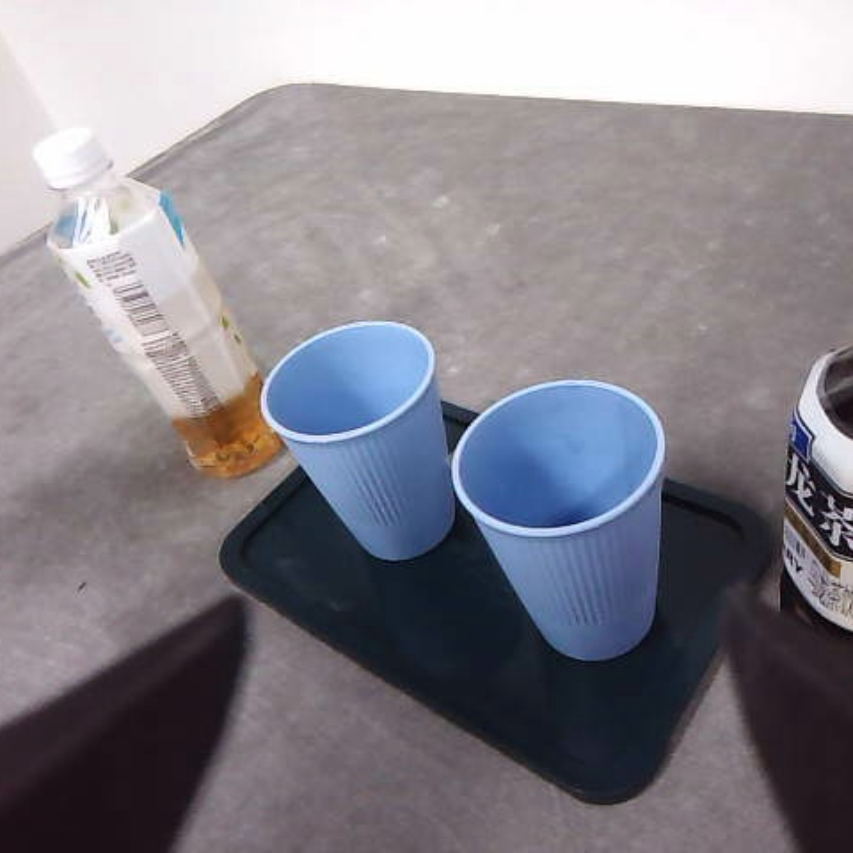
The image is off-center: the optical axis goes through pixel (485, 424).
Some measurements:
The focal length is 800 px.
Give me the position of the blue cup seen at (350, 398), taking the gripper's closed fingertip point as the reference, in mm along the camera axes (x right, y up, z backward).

(-68, 42, -279)

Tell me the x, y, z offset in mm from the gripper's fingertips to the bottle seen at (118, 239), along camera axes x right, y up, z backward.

(-175, 118, -259)

